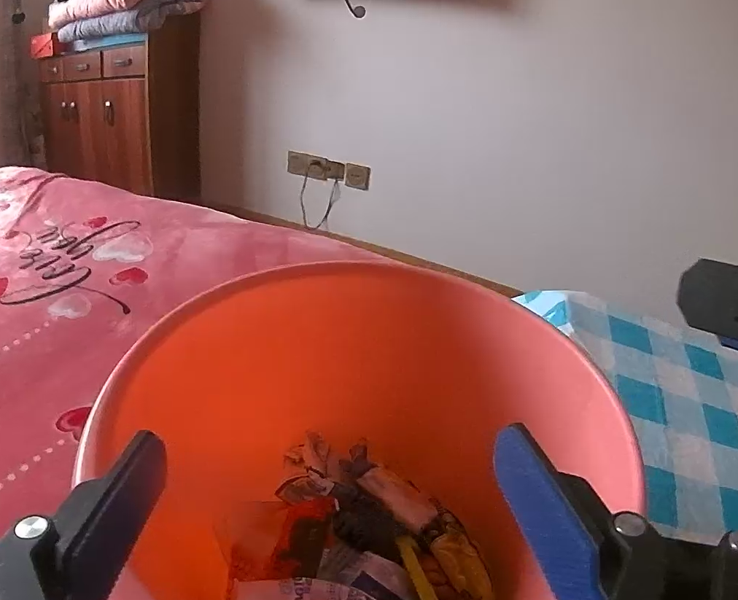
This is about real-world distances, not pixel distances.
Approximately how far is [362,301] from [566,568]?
0.625 feet

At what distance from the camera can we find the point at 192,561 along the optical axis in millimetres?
183

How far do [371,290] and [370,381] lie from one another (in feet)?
0.193

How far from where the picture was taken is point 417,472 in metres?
0.279

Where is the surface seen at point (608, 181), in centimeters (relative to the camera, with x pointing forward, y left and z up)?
(127.3, -78.4, 38.3)

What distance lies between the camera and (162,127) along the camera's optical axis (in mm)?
1577

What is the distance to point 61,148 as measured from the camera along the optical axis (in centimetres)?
174.3

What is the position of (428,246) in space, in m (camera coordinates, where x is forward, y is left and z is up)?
(1.654, -0.222, 0.198)

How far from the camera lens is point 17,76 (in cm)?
156.7

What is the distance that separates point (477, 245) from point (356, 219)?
47.3 cm

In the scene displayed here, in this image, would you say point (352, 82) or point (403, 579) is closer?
point (403, 579)

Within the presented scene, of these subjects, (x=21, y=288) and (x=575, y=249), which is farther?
(x=575, y=249)

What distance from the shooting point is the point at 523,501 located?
0.306ft

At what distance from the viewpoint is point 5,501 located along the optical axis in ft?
0.934

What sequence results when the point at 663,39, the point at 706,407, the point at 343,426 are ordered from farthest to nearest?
1. the point at 663,39
2. the point at 706,407
3. the point at 343,426

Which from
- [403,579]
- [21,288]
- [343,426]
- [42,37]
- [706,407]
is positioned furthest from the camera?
[42,37]

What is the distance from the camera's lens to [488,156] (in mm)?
1402

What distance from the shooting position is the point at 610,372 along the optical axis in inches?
15.39

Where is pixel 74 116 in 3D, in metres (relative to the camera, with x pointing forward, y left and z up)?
(1.616, 1.337, 0.870)

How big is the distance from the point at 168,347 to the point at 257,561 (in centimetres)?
12.2

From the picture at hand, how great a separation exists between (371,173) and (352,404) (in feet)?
4.670

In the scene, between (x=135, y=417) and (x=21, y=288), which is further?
(x=21, y=288)

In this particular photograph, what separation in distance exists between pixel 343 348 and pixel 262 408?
0.058m
